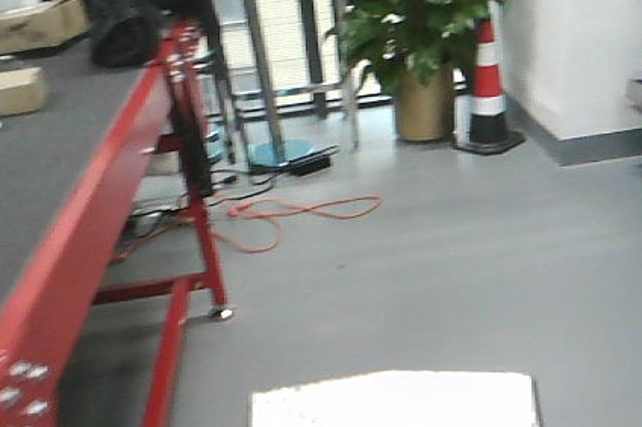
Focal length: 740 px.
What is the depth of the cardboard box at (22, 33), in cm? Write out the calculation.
Real size ≈ 10.2 cm
Edges: (18, 9), (26, 49)
Size in pixels = √((26 - 18)² + (49 - 9)²) = 41 px
Distance = focal length · real size / size in pixels = 740 · 10.2 / 41 = 184.1 cm
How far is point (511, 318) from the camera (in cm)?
209.6
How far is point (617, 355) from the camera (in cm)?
191.2
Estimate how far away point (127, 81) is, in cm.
165.9
